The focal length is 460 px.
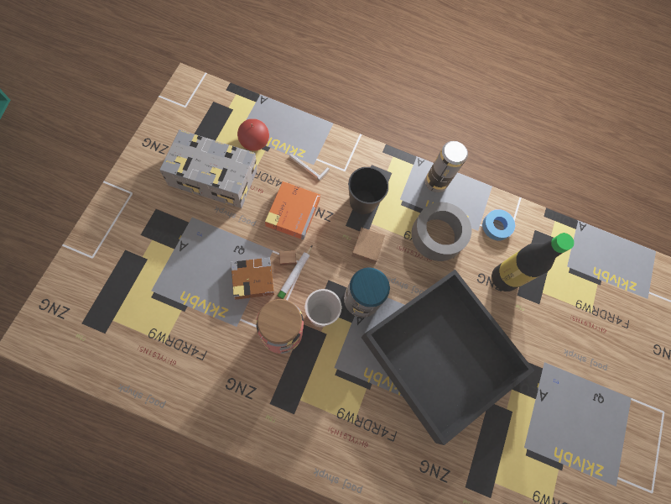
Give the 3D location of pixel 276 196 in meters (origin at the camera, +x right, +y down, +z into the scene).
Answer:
(-0.124, -0.117, 0.972)

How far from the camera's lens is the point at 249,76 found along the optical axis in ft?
6.116

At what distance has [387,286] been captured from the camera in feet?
2.772

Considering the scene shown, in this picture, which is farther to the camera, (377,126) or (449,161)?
(377,126)

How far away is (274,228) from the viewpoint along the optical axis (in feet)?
3.192

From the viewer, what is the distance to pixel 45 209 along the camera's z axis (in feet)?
5.309

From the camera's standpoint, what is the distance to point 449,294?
3.157 feet

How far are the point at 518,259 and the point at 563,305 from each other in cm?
20.3

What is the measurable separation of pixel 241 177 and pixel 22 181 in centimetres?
116.6

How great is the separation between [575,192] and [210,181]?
4.908 feet

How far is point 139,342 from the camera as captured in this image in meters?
0.883

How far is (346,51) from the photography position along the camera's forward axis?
194.4 centimetres

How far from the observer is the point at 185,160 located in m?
0.934

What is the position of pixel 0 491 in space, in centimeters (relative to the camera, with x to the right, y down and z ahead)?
(-96.8, 69.2, 134.2)

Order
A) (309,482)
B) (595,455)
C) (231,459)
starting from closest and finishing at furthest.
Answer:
(309,482) → (595,455) → (231,459)

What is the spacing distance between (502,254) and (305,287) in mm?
432

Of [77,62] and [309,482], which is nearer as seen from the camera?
[309,482]
